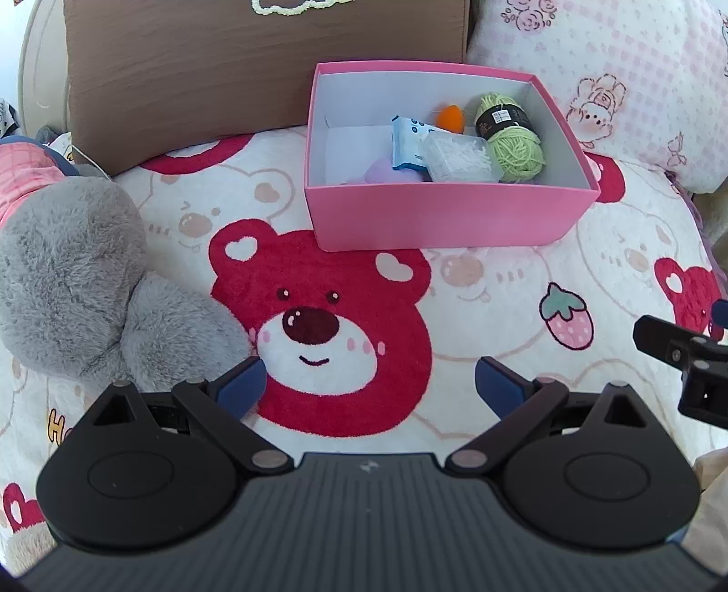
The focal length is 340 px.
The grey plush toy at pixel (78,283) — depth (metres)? Roughly 0.197 metres from the viewpoint.
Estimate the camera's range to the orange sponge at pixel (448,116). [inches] Its depth is about 15.6 inches.
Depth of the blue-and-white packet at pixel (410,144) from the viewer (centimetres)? Close to 35.9 centimetres.
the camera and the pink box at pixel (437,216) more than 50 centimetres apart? No.
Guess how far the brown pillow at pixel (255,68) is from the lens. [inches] Close to 13.7 inches.
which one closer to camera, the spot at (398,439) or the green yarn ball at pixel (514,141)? That would be the spot at (398,439).
